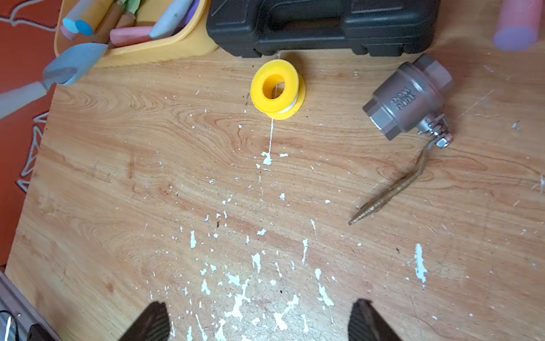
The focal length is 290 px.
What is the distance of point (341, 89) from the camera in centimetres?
30.3

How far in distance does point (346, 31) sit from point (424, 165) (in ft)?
0.42

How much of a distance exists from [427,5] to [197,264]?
1.125 ft

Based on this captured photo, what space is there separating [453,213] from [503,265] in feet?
0.15

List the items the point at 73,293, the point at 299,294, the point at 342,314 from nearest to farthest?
the point at 342,314 < the point at 299,294 < the point at 73,293

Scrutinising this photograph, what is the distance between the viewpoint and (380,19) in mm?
230

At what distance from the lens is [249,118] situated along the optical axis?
354 millimetres

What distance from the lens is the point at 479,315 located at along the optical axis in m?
0.23

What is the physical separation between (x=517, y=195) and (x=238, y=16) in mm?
289

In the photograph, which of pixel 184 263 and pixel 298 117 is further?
pixel 184 263

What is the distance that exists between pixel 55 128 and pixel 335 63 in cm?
59.1

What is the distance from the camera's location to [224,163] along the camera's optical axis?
363mm

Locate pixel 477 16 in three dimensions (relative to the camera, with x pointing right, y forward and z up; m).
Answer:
(0.180, 0.254, 0.127)

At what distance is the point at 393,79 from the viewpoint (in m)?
0.24

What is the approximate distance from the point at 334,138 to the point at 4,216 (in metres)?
0.74

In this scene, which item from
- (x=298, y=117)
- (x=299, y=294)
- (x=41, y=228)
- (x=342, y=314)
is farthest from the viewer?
(x=41, y=228)

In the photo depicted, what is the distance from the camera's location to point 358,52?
0.28m

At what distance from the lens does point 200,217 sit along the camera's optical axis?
37.0 centimetres

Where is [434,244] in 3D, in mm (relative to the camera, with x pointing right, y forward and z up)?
(134, 251, -57)

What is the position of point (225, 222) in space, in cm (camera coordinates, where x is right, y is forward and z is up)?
(-5.8, 35.1, -5.8)

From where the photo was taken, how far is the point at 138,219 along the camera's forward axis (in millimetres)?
423

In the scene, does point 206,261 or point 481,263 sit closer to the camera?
point 481,263

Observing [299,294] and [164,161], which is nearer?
[299,294]
